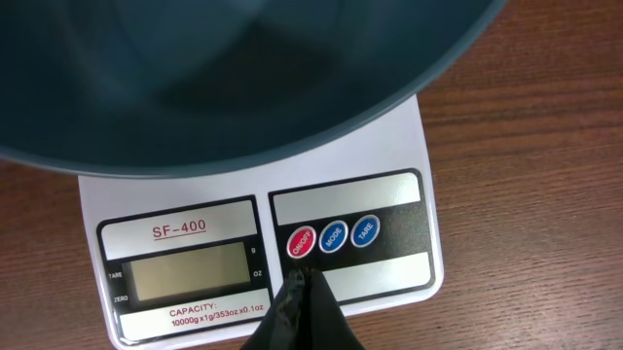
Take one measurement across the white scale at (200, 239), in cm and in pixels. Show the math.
Real size: about 15.2 cm
Edge pixels: (93, 268), (433, 195)
Size in pixels = sqrt((433 - 93)^2 + (268 - 195)^2) = 348 px
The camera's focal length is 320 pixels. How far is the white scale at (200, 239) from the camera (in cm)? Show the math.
Distance = focal length * real size / size in pixels = 320 * 15.2 / 348 = 14.0 cm
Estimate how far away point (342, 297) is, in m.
0.143
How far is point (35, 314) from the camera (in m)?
0.150
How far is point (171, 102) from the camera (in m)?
0.113
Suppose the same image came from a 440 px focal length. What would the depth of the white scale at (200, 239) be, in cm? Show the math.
Distance = focal length * real size / size in pixels = 440 * 15.2 / 348 = 19.2 cm
